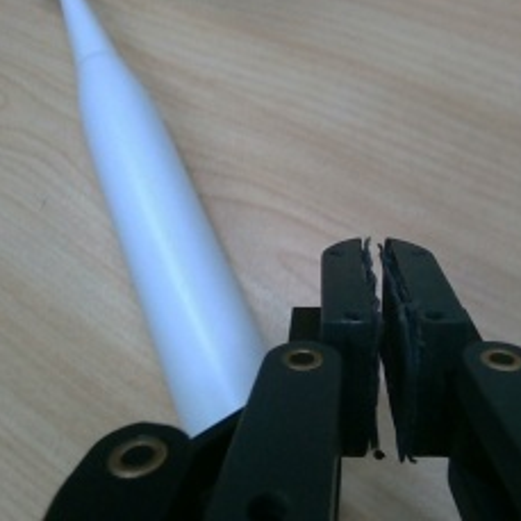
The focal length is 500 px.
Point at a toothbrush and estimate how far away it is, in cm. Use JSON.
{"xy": [205, 337], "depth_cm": 12.5}
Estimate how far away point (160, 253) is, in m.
0.136
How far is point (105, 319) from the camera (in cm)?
14.1
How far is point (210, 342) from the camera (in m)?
0.125
